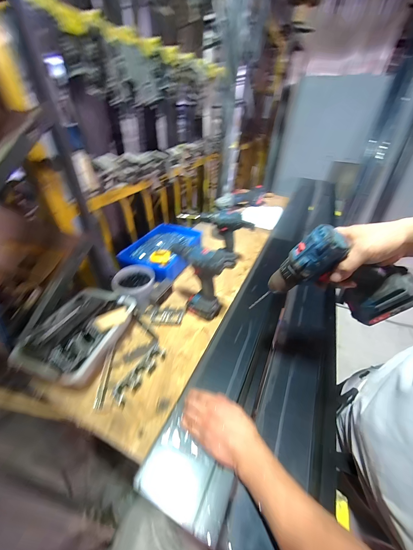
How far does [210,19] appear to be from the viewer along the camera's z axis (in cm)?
77.8

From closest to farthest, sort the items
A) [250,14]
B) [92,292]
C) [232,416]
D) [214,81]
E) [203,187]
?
[232,416]
[92,292]
[250,14]
[214,81]
[203,187]

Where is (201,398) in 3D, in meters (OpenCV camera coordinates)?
(-0.011, 0.241, 0.412)

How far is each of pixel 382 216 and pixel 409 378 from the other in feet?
8.32

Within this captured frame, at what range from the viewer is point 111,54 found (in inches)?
23.98

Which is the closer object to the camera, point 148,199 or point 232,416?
point 232,416

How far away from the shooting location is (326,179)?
88.55 inches

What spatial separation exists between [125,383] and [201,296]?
0.943 feet

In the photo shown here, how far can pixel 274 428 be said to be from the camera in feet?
1.51

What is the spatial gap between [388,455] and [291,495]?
135 millimetres

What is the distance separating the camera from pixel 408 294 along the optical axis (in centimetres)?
34.7

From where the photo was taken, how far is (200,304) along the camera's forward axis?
62.3cm

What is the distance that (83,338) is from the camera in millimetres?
476

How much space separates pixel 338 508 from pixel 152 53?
1.33m

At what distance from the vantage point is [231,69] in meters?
1.08

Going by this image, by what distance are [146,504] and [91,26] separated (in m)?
1.54

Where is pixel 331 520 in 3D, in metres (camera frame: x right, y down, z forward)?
(0.155, 0.305, 0.262)

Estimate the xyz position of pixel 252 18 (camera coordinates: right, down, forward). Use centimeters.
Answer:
(20.9, -117.4, 96.7)

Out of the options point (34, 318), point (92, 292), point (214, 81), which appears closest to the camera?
point (34, 318)

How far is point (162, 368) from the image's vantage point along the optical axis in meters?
0.51

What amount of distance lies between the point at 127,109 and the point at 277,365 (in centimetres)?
113.8

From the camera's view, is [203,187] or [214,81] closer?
[214,81]

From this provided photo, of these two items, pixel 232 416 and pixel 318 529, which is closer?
pixel 318 529
